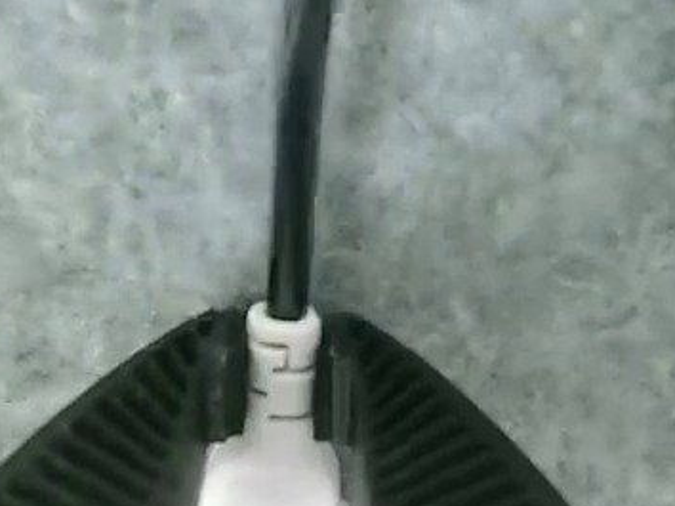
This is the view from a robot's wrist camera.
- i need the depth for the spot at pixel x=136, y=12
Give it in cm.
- Roughly 10.2 cm.
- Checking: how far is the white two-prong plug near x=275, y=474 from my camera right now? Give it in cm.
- I'd estimate 12.1 cm.
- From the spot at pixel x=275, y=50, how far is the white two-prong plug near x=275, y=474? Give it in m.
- 0.058 m or so.
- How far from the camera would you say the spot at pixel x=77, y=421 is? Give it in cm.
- About 9.9 cm from the camera.
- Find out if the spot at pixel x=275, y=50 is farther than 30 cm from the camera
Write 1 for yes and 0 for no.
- 0
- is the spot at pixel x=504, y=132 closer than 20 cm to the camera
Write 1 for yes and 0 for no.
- 1
